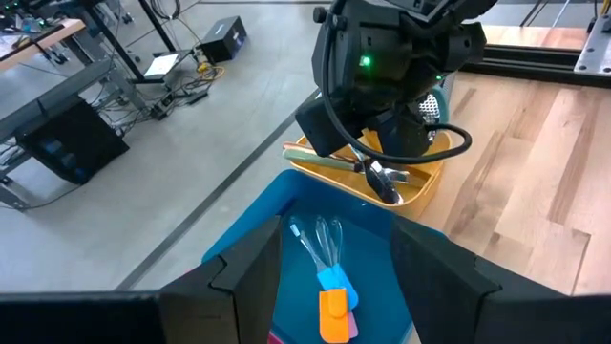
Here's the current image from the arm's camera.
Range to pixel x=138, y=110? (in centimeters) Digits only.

279.3

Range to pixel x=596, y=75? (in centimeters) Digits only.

47.7

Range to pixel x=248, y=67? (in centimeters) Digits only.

290.1

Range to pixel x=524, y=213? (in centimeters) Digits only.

38.7

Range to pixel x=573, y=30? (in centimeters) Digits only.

58.0

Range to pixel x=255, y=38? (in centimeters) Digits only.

331.2

